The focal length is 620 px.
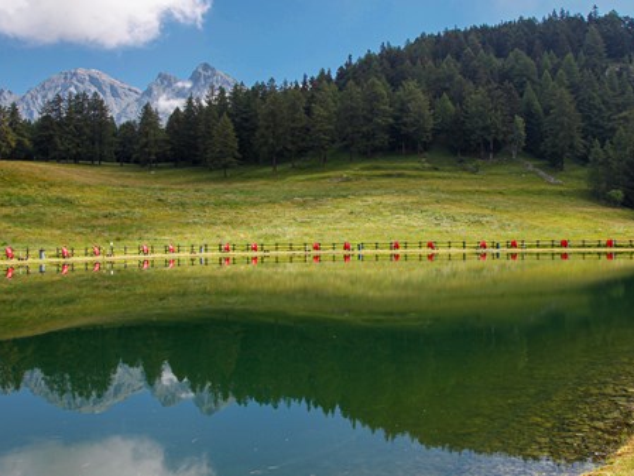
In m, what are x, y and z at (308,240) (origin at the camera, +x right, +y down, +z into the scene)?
(-1.07, 0.37, 77.95)

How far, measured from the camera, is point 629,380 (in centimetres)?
1796

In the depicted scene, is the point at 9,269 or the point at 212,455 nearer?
the point at 212,455

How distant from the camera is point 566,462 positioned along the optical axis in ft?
40.4

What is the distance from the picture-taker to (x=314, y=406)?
16.9 metres

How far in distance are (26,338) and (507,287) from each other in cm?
2894

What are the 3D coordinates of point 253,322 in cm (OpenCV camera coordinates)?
(-299, 399, 2910)

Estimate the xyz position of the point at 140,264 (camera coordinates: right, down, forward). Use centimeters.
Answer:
(-1615, 246, 5672)

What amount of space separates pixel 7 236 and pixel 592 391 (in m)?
69.7

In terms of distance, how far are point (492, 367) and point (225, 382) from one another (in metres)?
8.57

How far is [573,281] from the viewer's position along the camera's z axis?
44.0m

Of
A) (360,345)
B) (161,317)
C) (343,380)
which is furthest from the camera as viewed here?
(161,317)

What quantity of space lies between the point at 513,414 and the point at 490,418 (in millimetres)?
675

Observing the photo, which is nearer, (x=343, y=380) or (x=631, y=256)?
(x=343, y=380)

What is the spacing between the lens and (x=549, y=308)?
32403mm

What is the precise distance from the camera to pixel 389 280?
45.1 m

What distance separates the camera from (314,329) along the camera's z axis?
27439mm

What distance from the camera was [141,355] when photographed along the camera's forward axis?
2279 cm

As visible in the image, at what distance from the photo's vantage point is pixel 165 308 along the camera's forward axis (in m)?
33.1

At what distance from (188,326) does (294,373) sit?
9.64 meters

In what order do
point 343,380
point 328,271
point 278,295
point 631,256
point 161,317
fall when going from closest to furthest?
1. point 343,380
2. point 161,317
3. point 278,295
4. point 328,271
5. point 631,256

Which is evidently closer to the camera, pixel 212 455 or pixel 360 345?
pixel 212 455

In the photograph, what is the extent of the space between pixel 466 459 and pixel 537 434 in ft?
7.22
